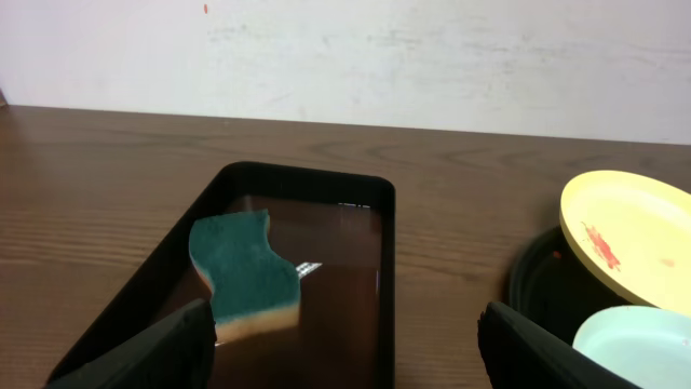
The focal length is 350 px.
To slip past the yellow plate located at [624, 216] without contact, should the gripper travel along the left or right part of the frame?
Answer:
left
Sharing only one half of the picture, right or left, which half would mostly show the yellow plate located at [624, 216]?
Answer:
right
